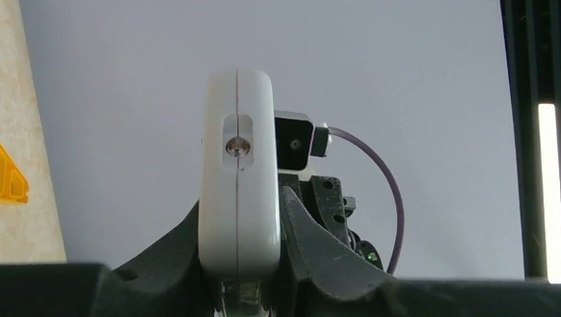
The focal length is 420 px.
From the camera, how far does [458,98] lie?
2.940ft

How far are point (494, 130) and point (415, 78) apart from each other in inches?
8.31

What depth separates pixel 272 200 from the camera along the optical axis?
91mm

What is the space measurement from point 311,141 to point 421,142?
24.61 inches

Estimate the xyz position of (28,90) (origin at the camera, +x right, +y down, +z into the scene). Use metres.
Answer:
(-0.424, -0.114, 0.663)

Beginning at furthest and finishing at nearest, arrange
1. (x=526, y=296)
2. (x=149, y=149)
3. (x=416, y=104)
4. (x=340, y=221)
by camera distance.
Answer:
(x=416, y=104), (x=149, y=149), (x=340, y=221), (x=526, y=296)

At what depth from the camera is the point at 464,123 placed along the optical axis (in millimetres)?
906

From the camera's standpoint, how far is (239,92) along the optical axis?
0.101 meters

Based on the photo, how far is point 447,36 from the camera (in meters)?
0.875

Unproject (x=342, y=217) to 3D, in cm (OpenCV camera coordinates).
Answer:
(4.1, 3.9, 28.3)

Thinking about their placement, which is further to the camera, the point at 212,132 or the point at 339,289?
the point at 212,132

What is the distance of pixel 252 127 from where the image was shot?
97mm

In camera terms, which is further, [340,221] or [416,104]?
[416,104]

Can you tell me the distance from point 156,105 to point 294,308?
0.756 meters

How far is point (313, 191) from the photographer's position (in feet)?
0.949

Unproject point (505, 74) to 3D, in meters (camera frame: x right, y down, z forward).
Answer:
(0.476, -0.179, 0.909)

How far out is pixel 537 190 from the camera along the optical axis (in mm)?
2597

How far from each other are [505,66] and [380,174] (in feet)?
1.165

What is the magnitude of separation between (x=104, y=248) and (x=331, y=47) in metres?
0.602

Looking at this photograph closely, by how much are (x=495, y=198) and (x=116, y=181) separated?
0.803 m

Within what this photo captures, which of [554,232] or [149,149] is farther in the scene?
[554,232]

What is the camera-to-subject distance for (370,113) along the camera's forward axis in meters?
0.867

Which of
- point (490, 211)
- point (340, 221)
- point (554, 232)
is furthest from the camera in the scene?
point (554, 232)
